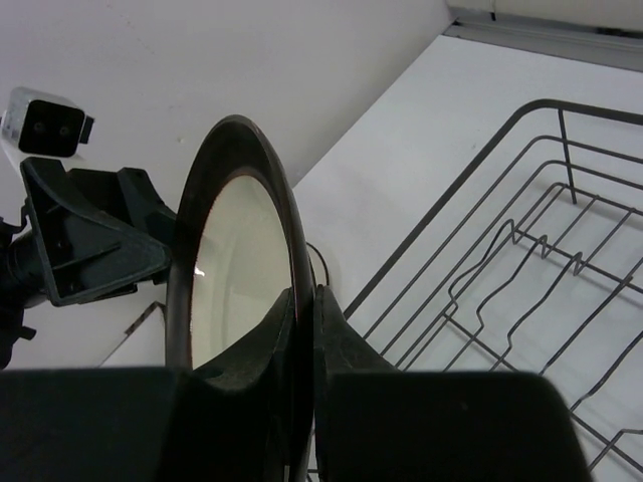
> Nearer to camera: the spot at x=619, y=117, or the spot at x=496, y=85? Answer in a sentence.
The nearer to the camera, of the spot at x=619, y=117 and the spot at x=496, y=85, is the spot at x=619, y=117.
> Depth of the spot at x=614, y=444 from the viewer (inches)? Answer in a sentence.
The distance between the lens and the spot at x=614, y=444 is 11.1 inches.
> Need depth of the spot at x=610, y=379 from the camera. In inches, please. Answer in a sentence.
The z-distance from the camera to the spot at x=610, y=379 is 11.9 inches.
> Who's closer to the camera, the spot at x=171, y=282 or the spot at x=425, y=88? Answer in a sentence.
Depth-wise, of the spot at x=171, y=282 and the spot at x=425, y=88, the nearer is the spot at x=171, y=282.
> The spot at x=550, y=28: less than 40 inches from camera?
yes
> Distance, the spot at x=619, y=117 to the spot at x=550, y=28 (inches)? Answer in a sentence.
Between the spot at x=619, y=117 and the spot at x=550, y=28, the distance is 12.4 inches.
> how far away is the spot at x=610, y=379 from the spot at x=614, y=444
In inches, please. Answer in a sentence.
A string stretched from the spot at x=614, y=444 to the spot at x=610, y=379 would measure 1.8 inches.
